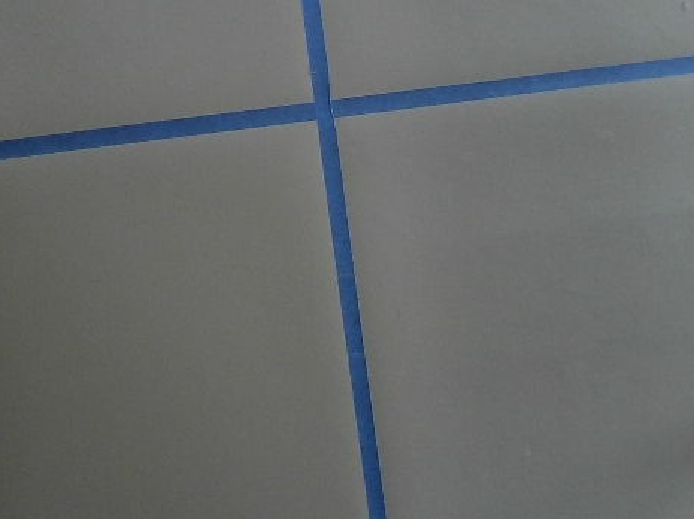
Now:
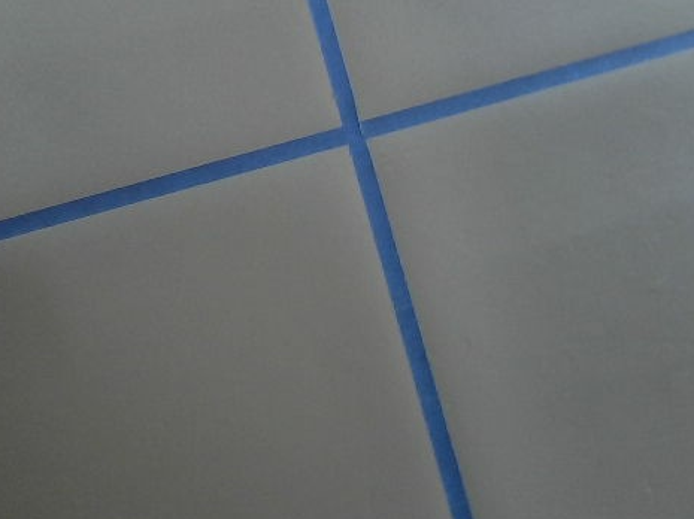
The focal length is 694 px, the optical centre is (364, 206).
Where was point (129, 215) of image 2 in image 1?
[103, 156]
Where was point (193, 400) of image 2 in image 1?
[147, 330]
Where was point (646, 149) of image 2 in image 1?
[589, 167]
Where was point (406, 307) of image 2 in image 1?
[348, 277]
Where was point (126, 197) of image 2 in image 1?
[102, 139]
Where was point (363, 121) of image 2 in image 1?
[334, 100]
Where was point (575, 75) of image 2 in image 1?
[540, 86]
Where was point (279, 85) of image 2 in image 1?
[260, 53]
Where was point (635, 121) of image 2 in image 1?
[585, 139]
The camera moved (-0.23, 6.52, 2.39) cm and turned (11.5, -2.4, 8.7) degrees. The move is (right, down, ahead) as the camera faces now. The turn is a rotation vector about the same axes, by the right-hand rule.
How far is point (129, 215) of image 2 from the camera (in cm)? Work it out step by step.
Match in image 1: (103, 156)
Lens distortion: small
Corrected for the turn = (103, 156) rotated by (-11.5, 2.4, -8.7) degrees = (139, 333)
Disparity in y = 333 - 215 = 118 px
Pixels from centre = 333 - 206 = 127 px
Depth = (focal length * move down - pixels from centre * move ahead) / disparity = (694 * 6.52 - 127 * 2.39) / 118 = (4524.88 - 303.53) / 118 = 4221.35 / 118 = 35.8 cm
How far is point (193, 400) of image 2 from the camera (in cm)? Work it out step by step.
Match in image 1: (147, 330)
Lens distortion: small
Corrected for the turn = (147, 330) rotated by (-11.5, 2.4, -8.7) degrees = (199, 510)
Disparity in y = 510 - 400 = 110 px
Pixels from centre = 510 - 206 = 304 px
Depth = (focal length * move down - pixels from centre * move ahead) / disparity = (694 * 6.52 - 304 * 2.39) / 110 = (4524.88 - 726.56) / 110 = 3798.32 / 110 = 34.5 cm
